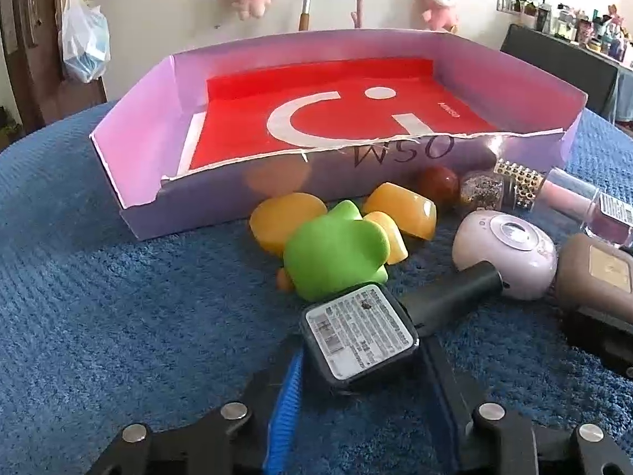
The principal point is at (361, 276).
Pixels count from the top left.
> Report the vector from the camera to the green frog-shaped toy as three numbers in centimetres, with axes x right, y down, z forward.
-0.8, -0.1, 12.6
